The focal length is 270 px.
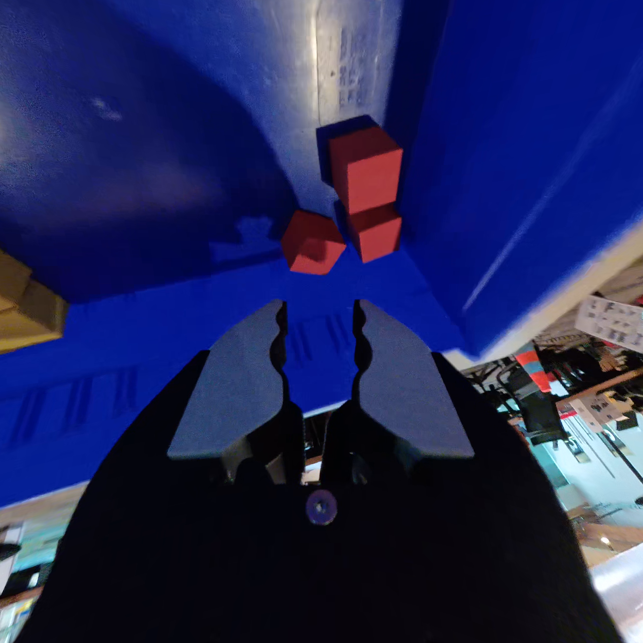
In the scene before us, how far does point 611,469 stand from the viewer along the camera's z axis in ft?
14.420

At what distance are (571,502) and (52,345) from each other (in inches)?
289.56

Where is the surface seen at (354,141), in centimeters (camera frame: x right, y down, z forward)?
(1.5, -8.2, 12.4)

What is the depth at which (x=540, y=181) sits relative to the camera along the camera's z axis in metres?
0.092

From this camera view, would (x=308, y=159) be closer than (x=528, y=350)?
Yes

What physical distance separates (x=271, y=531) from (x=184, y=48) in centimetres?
14.2

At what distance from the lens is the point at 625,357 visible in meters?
3.890

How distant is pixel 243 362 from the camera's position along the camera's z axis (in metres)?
0.089

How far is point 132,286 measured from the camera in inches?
6.43

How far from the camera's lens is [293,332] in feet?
0.499

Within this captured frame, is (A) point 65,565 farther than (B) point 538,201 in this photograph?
No

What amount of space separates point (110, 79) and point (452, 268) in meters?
0.162

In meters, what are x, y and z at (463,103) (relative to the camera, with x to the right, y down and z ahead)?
(0.057, -0.087, 0.108)

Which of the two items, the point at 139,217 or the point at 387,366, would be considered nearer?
the point at 387,366

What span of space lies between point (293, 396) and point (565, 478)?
7242 mm

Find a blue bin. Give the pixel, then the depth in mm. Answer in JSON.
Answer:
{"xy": [521, 156], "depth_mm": 95}

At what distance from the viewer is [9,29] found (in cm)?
7.9

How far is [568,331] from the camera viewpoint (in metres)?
3.269
